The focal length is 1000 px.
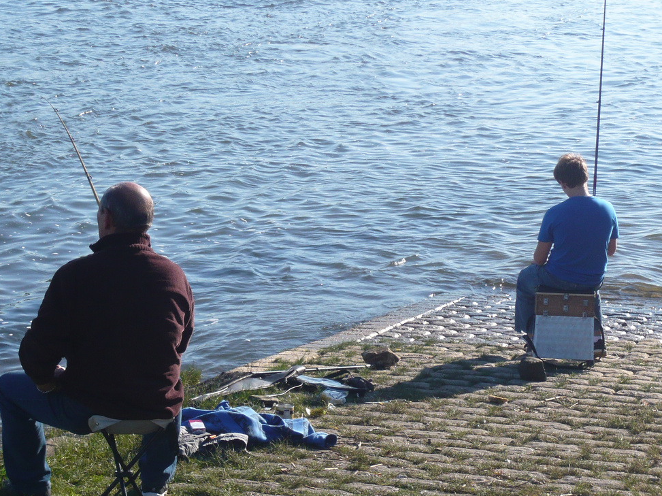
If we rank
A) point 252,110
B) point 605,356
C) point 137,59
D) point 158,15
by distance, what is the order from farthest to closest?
point 158,15 → point 137,59 → point 252,110 → point 605,356

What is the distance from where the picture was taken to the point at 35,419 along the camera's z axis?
452cm

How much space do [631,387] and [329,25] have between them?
1805 centimetres

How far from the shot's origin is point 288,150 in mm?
15259

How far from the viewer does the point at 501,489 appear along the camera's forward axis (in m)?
5.04

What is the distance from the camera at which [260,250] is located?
37.5 feet

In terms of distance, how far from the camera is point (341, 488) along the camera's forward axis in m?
5.02

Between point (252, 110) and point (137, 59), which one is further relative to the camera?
point (137, 59)

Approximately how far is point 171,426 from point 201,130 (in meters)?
11.7

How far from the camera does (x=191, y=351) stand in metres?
8.78

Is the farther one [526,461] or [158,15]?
[158,15]

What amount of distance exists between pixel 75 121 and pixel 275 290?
7476 mm

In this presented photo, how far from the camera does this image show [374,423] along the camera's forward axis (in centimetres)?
610

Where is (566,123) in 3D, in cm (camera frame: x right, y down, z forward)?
(396, -210, 1698)

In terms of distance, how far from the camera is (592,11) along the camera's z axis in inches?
1046

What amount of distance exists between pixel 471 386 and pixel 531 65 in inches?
609

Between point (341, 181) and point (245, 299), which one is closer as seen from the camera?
point (245, 299)

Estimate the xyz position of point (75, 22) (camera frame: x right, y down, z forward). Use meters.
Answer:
(-6.05, -5.32, 23.39)

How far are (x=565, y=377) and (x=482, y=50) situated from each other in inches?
639

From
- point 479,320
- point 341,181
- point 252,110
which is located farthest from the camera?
point 252,110

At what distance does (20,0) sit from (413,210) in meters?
16.5

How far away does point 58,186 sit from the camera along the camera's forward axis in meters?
13.1

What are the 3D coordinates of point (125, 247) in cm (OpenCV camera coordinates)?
(-89, 0, 430)
